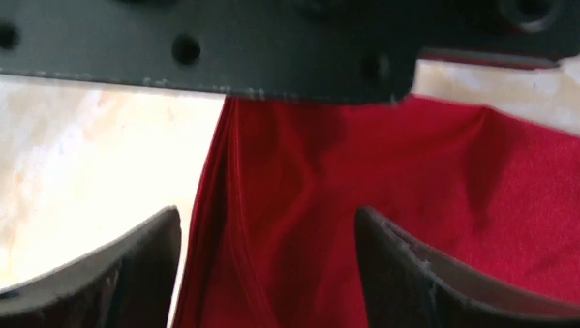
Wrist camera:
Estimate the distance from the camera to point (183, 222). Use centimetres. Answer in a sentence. The camera is 20.3 cm from point (183, 222).
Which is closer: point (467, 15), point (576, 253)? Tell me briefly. Point (467, 15).
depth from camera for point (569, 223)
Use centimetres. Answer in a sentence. It's about 15.9 cm away.
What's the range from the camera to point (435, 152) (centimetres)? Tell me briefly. 17.6 cm or so.
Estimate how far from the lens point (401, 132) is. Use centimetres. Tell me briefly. Maybe 17.9 cm.
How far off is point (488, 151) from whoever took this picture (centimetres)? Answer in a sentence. It's 17.1 cm away.
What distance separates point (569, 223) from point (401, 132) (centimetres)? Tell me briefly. approx 7.1 cm
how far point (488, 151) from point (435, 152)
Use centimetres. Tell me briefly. About 2.0 cm apart.
